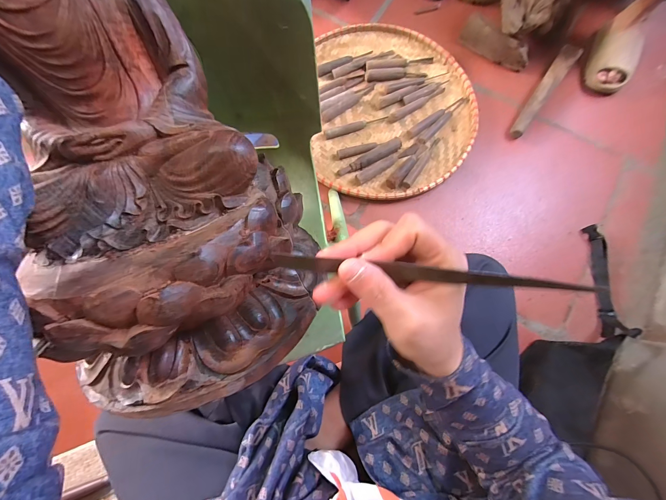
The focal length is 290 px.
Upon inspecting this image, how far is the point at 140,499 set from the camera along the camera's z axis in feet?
1.204

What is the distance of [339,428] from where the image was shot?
434 millimetres

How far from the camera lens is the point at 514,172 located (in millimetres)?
708

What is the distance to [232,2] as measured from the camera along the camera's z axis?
234 millimetres

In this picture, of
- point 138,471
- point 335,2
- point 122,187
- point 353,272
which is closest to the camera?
point 353,272

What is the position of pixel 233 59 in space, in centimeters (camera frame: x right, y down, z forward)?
(-9.4, -18.0, 27.9)

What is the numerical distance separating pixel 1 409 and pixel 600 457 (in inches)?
32.58

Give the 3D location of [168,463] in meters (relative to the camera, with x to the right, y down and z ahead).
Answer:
(-0.211, 0.274, 0.379)

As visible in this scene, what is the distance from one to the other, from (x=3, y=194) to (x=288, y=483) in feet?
1.280

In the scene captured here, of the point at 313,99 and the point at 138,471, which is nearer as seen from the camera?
the point at 313,99

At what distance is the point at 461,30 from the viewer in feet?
2.515

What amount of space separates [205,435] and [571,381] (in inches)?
25.55

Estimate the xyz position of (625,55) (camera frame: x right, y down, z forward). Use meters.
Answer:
(0.669, -0.444, 0.674)

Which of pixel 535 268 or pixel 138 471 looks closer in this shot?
pixel 138 471

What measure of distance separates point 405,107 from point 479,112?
18.8 centimetres

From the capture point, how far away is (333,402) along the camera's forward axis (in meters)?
0.464

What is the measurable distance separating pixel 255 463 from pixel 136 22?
0.449 meters

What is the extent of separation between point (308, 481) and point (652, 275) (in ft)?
2.584

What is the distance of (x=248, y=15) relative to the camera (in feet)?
0.792

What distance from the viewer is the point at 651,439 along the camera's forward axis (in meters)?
0.485

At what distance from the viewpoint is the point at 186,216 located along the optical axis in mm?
215

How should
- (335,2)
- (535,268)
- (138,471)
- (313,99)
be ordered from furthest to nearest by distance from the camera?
1. (335,2)
2. (535,268)
3. (138,471)
4. (313,99)

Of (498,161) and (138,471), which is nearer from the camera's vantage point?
(138,471)
